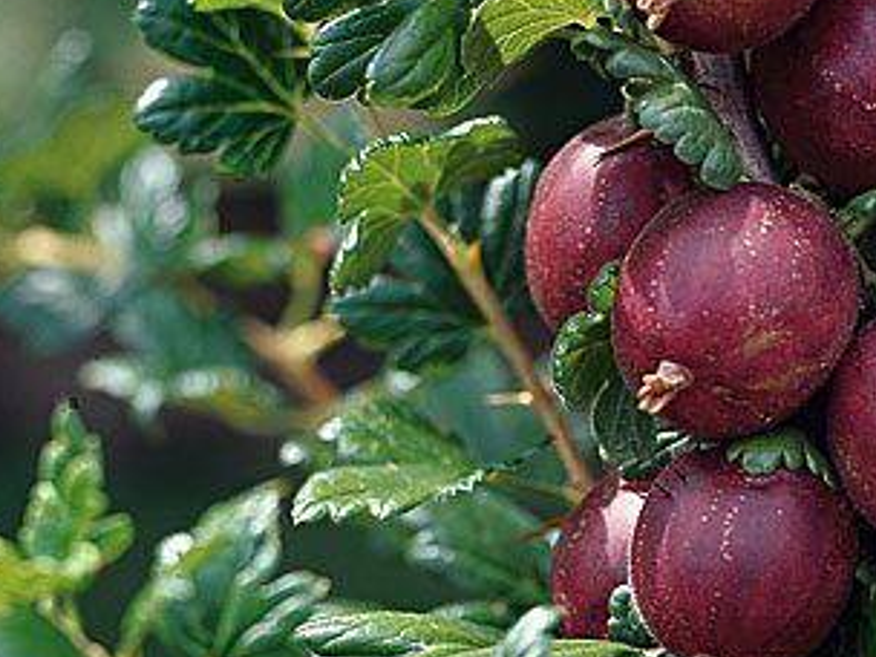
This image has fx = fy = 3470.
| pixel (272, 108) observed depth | 17 in. |
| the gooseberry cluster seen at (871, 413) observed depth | 13 in. |
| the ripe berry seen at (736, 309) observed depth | 13 in. |
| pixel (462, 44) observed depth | 14 in. |
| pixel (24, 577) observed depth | 17 in. |
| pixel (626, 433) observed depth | 14 in. |
